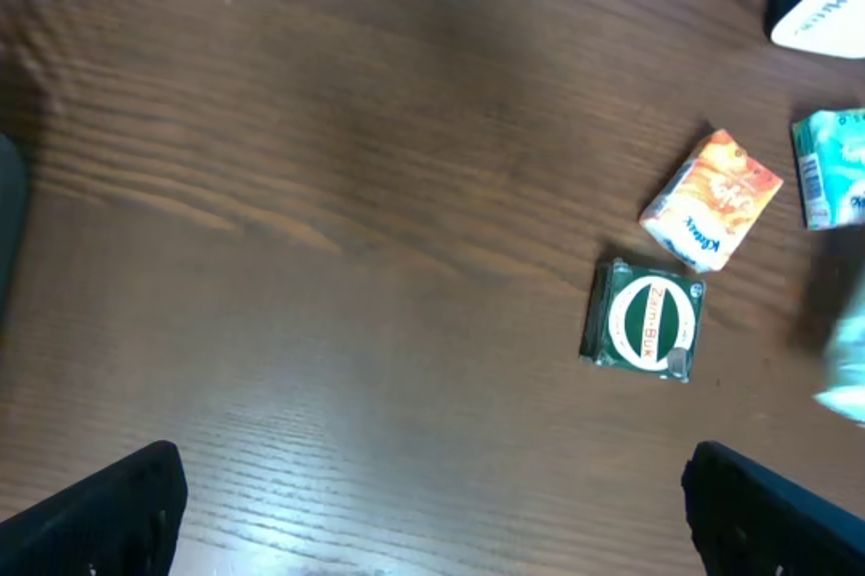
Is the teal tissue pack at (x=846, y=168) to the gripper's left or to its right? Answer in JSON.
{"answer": "right"}
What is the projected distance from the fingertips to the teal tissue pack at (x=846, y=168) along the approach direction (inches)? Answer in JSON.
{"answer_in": 10.2}
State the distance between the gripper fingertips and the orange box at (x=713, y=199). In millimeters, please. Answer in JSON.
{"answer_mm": 295}
